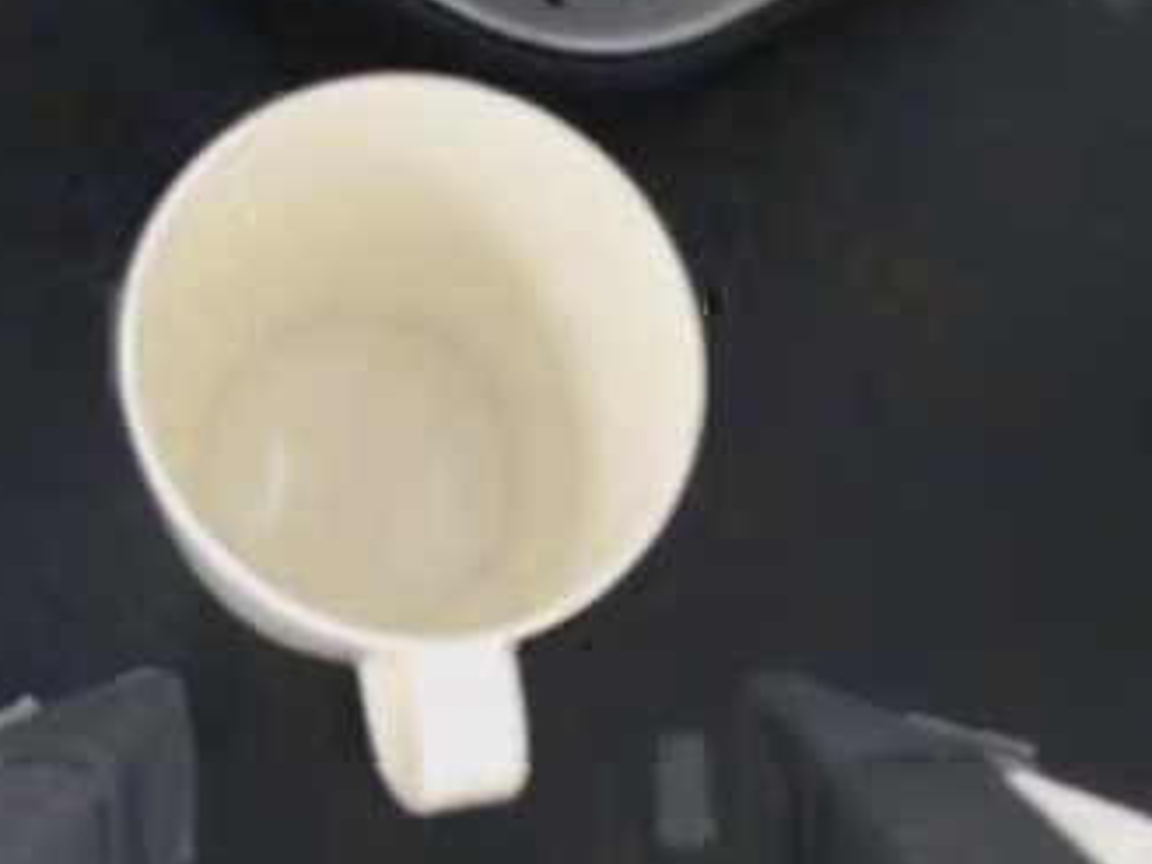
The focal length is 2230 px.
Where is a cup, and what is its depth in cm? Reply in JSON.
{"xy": [414, 337], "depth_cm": 38.5}
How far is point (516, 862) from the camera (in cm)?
38.3
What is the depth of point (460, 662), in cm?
30.9
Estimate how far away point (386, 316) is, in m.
0.380
